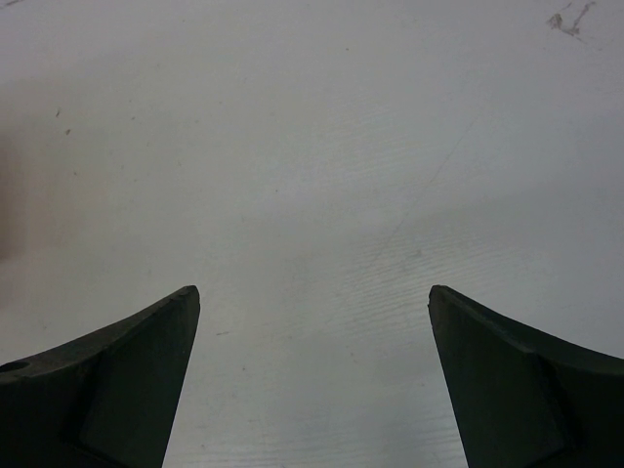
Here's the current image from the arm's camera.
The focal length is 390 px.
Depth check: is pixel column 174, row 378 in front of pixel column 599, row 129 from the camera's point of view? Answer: Yes.
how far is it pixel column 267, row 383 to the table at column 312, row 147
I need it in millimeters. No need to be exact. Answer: Somewhere around 178 mm.
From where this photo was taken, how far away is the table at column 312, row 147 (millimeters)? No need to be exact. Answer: Roughly 303 mm from the viewpoint.
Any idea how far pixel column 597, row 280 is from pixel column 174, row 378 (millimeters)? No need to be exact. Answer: Around 247 mm, point to point.
